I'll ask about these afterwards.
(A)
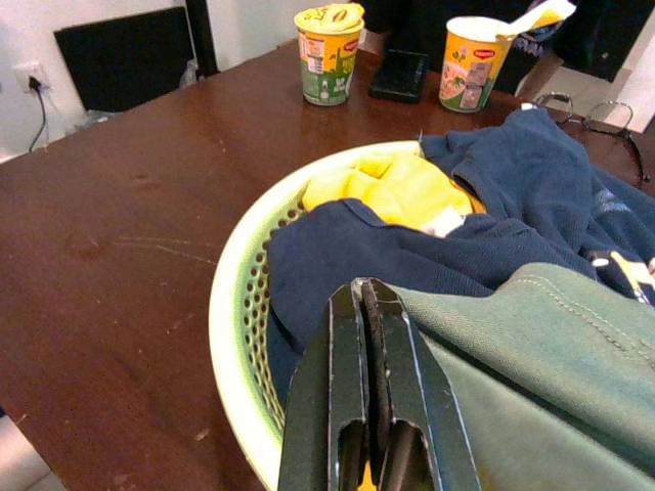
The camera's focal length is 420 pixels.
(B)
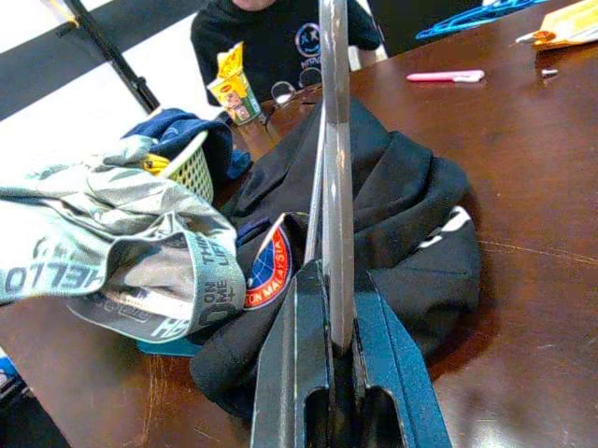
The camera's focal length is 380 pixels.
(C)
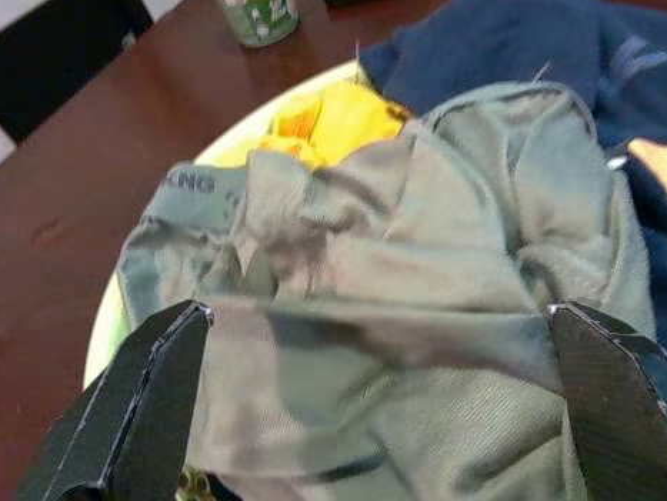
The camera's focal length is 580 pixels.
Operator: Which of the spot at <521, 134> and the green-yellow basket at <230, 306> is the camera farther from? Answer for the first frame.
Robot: the spot at <521, 134>
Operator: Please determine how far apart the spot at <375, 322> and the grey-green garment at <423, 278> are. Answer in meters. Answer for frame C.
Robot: roughly 0.015 metres
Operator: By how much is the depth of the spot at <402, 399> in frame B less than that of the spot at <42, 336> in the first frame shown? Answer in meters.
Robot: 0.269 metres
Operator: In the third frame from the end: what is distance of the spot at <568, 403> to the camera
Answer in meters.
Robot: roughly 0.096 metres
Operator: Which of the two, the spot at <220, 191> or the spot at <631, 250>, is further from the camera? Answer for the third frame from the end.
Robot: the spot at <220, 191>
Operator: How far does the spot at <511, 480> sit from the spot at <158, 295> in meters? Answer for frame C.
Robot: roughly 0.171 metres
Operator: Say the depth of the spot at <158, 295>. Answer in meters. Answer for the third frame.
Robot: roughly 0.240 metres
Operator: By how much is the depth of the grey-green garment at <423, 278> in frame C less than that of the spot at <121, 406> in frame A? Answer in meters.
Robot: 0.164 metres
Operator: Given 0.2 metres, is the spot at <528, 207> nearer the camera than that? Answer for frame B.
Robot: nope
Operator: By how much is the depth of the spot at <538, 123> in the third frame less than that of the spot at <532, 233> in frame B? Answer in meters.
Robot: 0.054 metres
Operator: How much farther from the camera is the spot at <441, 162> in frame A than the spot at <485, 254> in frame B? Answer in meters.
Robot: 0.088 metres
